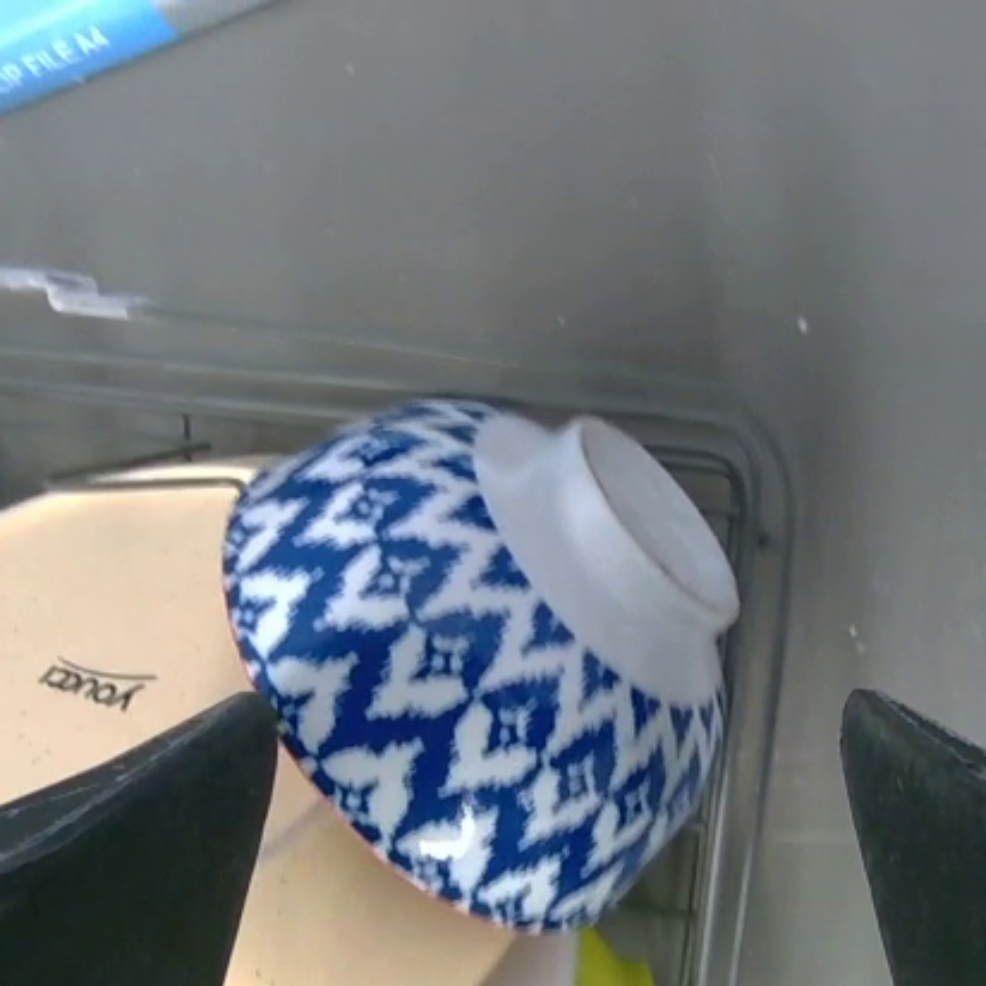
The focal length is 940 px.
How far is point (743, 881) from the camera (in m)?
0.284
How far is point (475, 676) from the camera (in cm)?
15.0
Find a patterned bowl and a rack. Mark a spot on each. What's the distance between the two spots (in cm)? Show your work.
Patterned bowl: pixel (479, 599), depth ≈ 15.2 cm
Rack: pixel (87, 396), depth ≈ 32.3 cm
Gap in the image plane ≈ 17.0 cm
Depth gap = 32.3 − 15.2 = 17.1 cm
Straight-line distance = √(gap in the image plane² + depth gap²) = √(17.0² + 17.1²) = 24.1 cm
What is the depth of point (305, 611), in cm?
15.2
